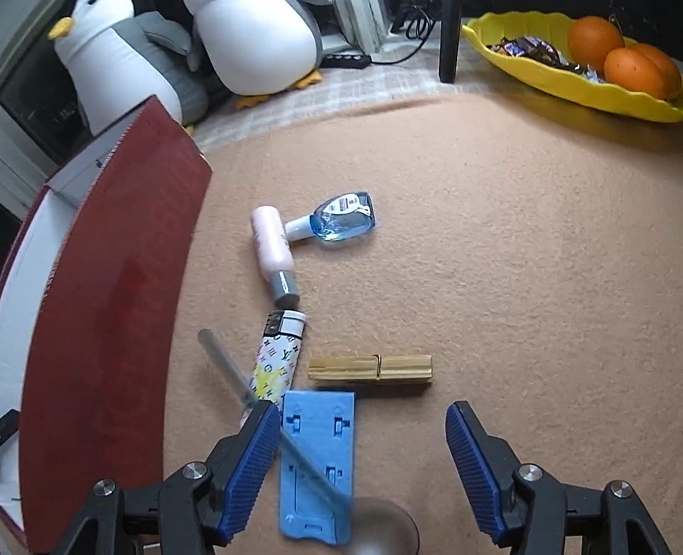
From the blue plate near (x=319, y=463) to the table near (x=547, y=271) it is 16 cm.
The blue plate near (x=319, y=463) is at a depth of 14 cm.
The spot at pixel (x=308, y=249) sits 21 cm from the camera.
From where the picture was taken, the table near (x=547, y=271) is about 16 cm away.
